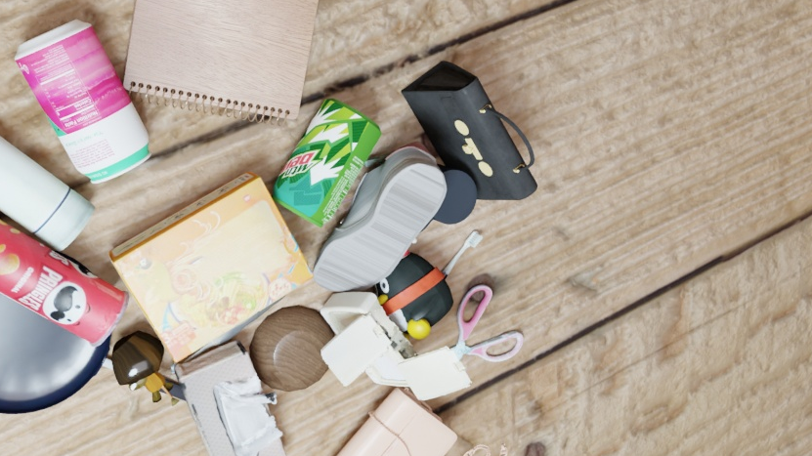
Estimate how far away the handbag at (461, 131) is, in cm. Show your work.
Opposite edges: (424, 73), (526, 198)
Physical size ≈ 20.1 cm
Size in the image = √((526 − 424)² + (198 − 73)²) = 161 px
Focal length ≈ 900 px
Distance = focal length × physical size ÷ size in the image = 900 × 20.1 ÷ 161 = 112.4 cm
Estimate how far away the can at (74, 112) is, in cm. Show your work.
Opposite edges: (47, 31), (123, 174)
Physical size ≈ 17.7 cm
Size in the image = √((123 − 47)² + (174 − 31)²) = 162 px
Distance = focal length × physical size ÷ size in the image = 900 × 17.7 ÷ 162 = 98.3 cm
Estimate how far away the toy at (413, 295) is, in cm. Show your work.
Opposite edges: (441, 269), (391, 320)
Physical size ≈ 9.3 cm
Size in the image = √((441 − 391)² + (320 − 269)²) = 71 px
Distance = focal length × physical size ÷ size in the image = 900 × 9.3 ÷ 71 = 117.9 cm
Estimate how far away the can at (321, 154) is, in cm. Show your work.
Opposite edges: (357, 110), (295, 214)
Physical size ≈ 14.9 cm
Size in the image = √((357 − 295)² + (214 − 110)²) = 121 px
Distance = focal length × physical size ÷ size in the image = 900 × 14.9 ÷ 121 = 110.8 cm
